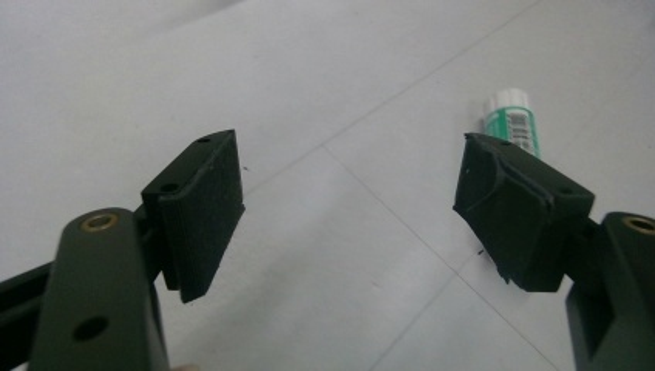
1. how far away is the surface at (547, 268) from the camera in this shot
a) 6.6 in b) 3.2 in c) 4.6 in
b
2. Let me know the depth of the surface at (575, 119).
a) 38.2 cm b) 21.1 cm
b
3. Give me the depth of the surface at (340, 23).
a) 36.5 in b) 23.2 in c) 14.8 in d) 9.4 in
d
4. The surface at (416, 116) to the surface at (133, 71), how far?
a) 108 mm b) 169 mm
b
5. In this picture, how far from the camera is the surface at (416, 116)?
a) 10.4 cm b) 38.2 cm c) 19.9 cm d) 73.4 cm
c
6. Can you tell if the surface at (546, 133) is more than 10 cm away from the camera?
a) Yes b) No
a
